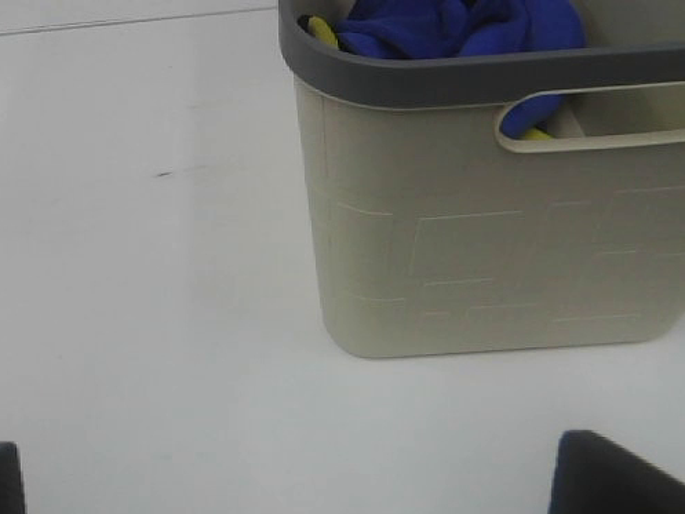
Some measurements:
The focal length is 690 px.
Question: Lateral offset, tool tip to the crumpled blue cloth at (462, 26) (cm)? Number only. Positive means right.
Answer: 13.1

Question: Could you estimate how far the crumpled blue cloth at (462, 26) is from the camera (cm)? Number only.
Answer: 47.6

